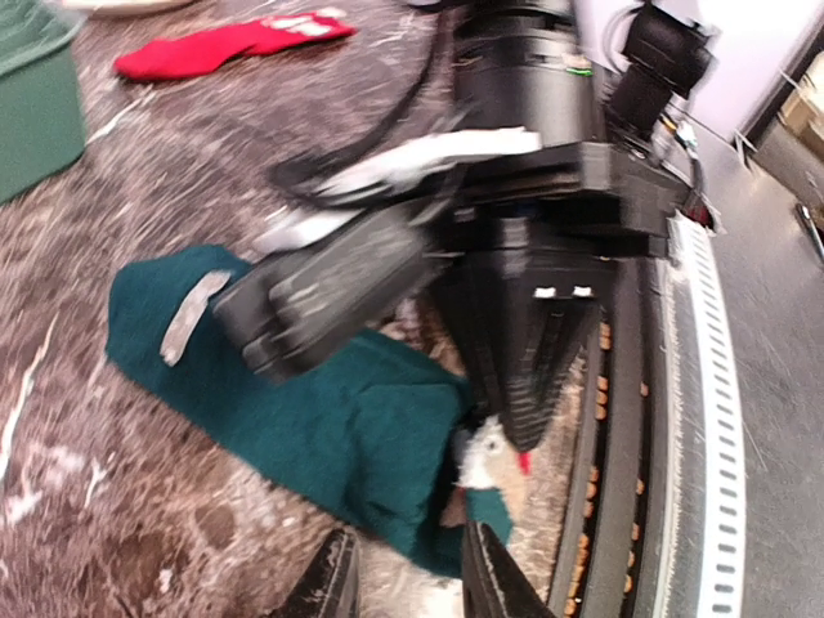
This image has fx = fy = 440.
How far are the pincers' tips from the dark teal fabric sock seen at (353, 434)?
Close to 6.8 centimeters.
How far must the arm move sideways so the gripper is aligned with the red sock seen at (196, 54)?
Looks like 17.0 centimeters to the left.
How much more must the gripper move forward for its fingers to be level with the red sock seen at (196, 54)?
About 29.3 centimeters along the axis.
